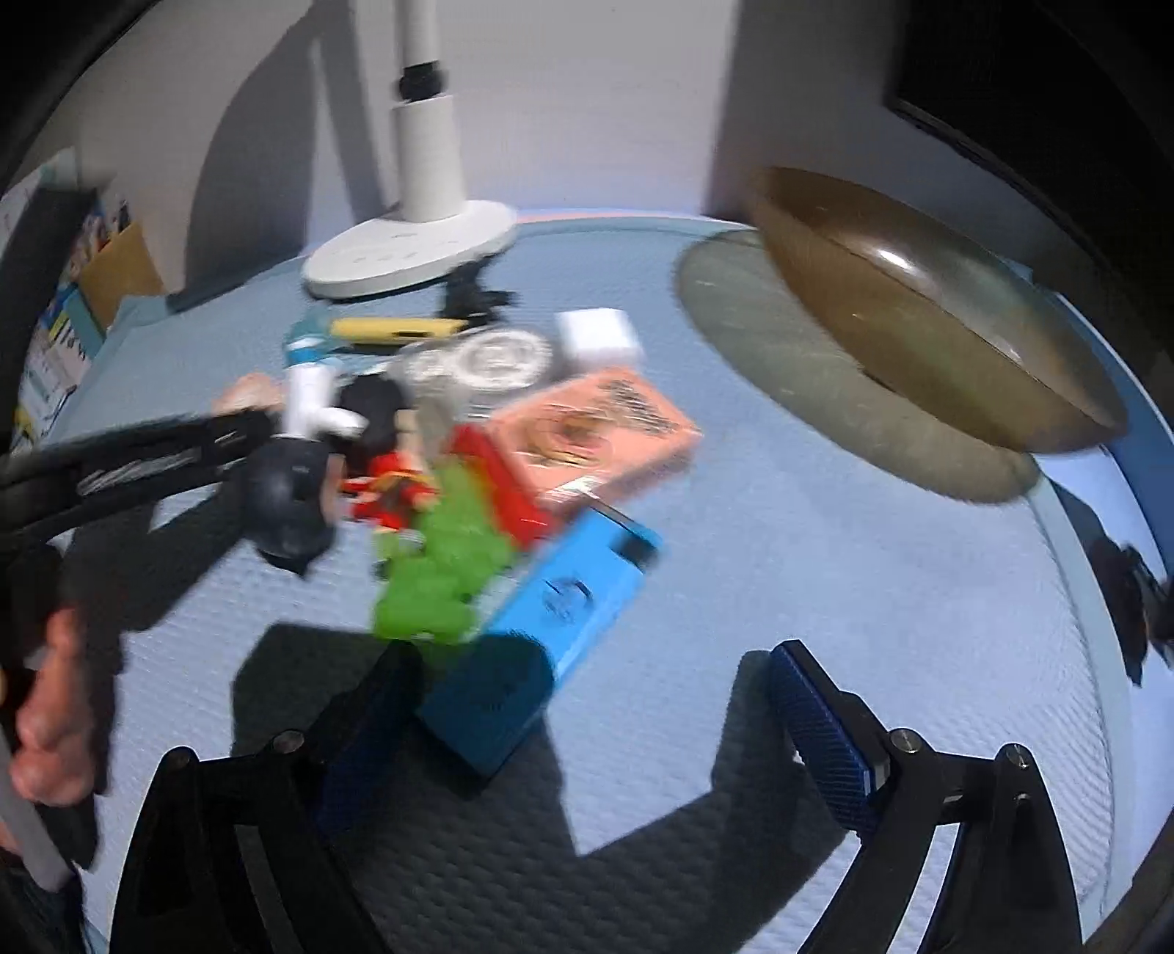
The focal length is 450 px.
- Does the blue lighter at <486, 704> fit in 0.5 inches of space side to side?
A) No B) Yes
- A
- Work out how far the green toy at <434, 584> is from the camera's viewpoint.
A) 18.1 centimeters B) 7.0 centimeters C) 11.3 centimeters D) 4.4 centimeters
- C
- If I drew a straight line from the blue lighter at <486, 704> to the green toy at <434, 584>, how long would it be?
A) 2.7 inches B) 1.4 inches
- B
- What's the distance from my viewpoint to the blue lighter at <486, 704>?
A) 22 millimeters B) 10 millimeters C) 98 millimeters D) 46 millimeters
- C
